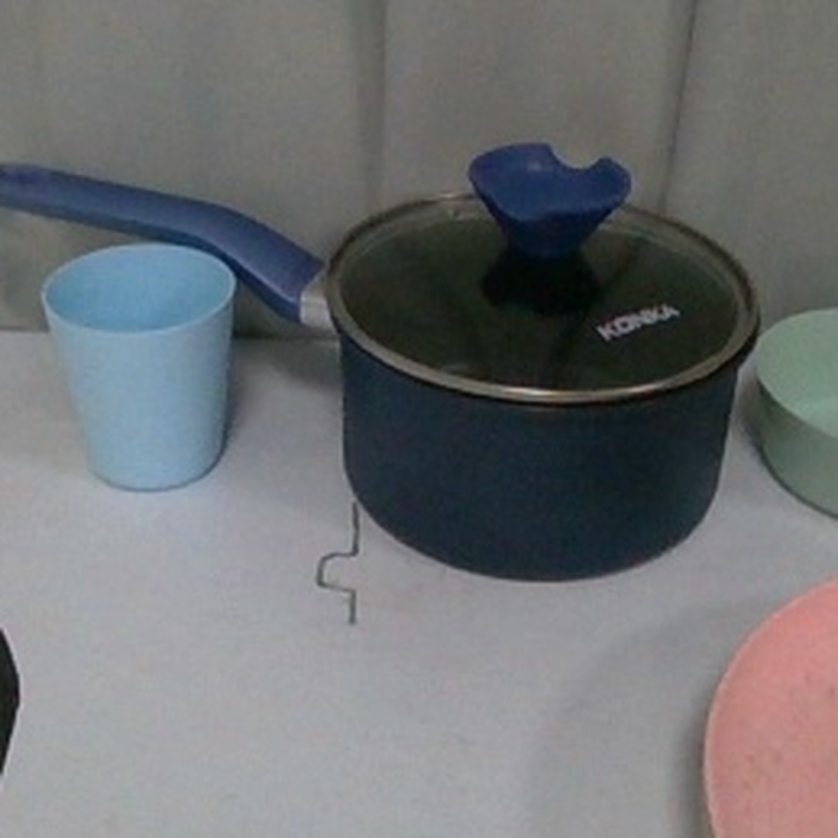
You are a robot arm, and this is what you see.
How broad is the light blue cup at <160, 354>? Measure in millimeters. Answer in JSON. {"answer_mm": 64}
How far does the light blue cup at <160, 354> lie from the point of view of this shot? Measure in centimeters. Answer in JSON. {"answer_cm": 49.5}
